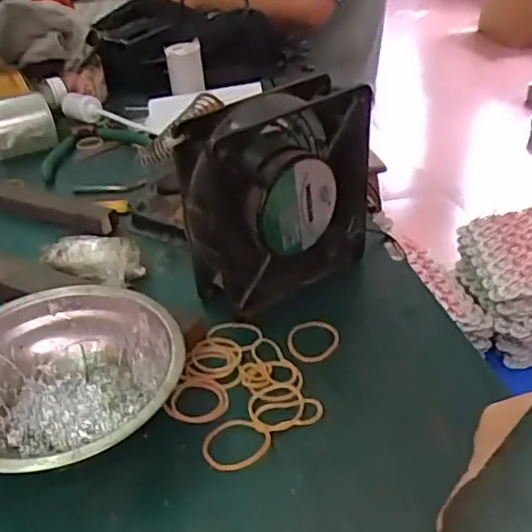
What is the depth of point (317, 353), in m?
0.359
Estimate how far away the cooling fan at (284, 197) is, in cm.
37.9
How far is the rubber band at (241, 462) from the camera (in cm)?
30.2
